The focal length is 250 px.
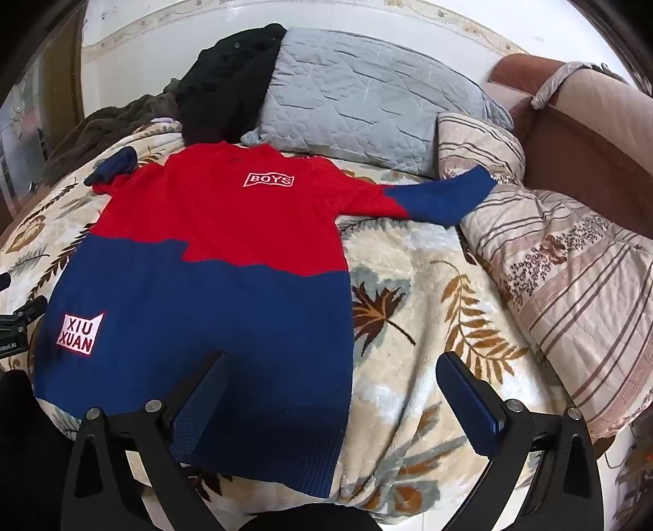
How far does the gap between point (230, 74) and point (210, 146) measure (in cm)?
23.8

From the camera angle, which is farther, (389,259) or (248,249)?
(389,259)

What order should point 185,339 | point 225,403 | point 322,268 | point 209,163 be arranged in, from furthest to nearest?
point 209,163 → point 322,268 → point 185,339 → point 225,403

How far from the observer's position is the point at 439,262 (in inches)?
11.26

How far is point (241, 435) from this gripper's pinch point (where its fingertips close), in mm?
108

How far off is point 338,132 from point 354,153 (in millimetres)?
60

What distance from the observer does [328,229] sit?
1.051 ft

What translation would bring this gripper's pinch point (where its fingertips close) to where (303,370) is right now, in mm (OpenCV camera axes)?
(-23, 37, 63)

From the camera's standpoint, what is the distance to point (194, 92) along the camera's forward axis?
1.524 ft

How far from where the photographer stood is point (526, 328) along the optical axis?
0.24 meters

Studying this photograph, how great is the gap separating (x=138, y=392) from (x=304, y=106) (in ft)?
1.87

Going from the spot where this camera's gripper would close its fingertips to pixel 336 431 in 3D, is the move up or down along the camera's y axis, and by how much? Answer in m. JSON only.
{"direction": "down", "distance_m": 0.078}

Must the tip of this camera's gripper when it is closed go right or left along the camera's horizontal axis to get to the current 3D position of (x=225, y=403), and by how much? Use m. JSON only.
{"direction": "left", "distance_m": 0.083}

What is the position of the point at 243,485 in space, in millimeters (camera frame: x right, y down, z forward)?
(-71, 167, 141)

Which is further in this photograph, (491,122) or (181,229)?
(491,122)

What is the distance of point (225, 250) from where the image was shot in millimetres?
275

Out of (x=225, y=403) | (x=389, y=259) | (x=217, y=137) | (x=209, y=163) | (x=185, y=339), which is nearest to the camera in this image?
(x=225, y=403)

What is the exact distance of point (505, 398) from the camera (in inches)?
7.60

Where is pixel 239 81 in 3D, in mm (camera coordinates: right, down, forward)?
(-215, -461, 423)

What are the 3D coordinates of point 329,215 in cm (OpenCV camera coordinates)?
(-0.2, -8.7, 34.3)

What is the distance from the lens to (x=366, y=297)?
0.27 metres

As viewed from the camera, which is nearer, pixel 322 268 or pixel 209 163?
pixel 322 268

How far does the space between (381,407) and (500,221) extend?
342 mm

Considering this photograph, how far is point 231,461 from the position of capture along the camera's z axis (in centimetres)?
14.0

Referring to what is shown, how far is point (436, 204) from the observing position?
1.239 ft

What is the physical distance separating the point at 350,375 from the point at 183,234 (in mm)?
264

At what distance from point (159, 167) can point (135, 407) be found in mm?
444
